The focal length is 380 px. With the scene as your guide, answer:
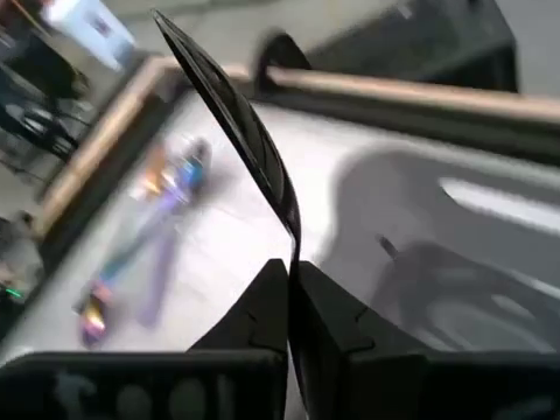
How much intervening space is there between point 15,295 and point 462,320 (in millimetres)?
465

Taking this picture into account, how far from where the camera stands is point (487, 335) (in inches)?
7.58

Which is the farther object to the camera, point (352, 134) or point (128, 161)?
point (128, 161)

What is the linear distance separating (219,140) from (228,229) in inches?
4.37

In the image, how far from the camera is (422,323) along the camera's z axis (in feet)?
0.686

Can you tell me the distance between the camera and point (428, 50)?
657 millimetres

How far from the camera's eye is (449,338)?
20.0 centimetres

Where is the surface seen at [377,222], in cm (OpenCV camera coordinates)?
(6.4, 0.8, 25.7)

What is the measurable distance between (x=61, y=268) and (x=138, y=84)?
274mm

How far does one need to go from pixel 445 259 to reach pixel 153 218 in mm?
275

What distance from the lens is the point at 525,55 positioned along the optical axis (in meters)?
1.244

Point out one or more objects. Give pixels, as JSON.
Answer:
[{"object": "spoon", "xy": [224, 105]}]

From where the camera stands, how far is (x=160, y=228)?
0.367 m

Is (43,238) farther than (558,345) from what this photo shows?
Yes

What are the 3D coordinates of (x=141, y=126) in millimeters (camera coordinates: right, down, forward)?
(-173, -104, 462)

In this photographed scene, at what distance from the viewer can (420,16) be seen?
70.5 cm

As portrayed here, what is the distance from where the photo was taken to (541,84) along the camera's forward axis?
45.56 inches

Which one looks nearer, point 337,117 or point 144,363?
point 144,363
